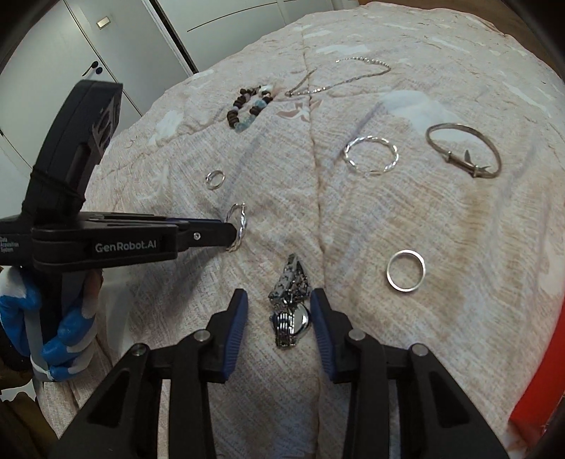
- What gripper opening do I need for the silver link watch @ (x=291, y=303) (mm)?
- 19mm.
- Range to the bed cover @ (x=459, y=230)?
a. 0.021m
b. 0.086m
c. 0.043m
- b. 0.086m
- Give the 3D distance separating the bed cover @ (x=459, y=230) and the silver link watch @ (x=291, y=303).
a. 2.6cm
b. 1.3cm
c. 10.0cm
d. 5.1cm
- c. 10.0cm
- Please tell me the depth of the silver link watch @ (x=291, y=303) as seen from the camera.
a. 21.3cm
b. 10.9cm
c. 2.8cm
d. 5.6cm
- b. 10.9cm
